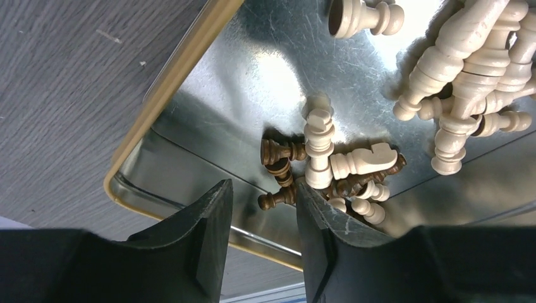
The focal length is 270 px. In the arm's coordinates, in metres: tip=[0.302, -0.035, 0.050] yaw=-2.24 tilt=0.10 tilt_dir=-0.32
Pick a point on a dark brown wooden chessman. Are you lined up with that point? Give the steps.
Dark brown wooden chessman: pixel (274, 151)
Spot straight below the gripper: (263, 161)
Gap right in the image ≈ 0.006 m
Gap up in the image ≈ 0.006 m
Image right, in the arm's axes = (cos(yaw), sin(yaw)) = (cos(-2.24), sin(-2.24)) = (-0.620, -0.784)
Image up, in the arm's axes = (-sin(yaw), cos(yaw)) = (0.784, -0.620)
Move = gap right × image right + gap up × image up = 0.006 × (-0.620, -0.784) + 0.006 × (0.784, -0.620) = (0.001, -0.008) m
New position = tip + move = (0.302, -0.035) + (0.001, -0.008) = (0.303, -0.043) m
Distance to move = √(0.001² + (-0.008)²) = 0.008 m
Lined up (within 0.02 m)? 0.008 < 0.02, so yes
